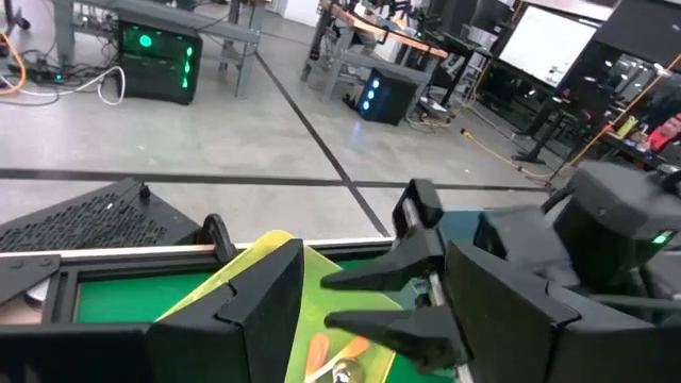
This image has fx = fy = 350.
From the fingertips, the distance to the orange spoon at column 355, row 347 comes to 31.6 cm.
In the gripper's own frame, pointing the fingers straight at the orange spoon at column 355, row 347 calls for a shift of 0.2 cm right and 23.8 cm down.
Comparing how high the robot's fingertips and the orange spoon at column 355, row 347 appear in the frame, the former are higher.
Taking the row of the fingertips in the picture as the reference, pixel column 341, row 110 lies above it.
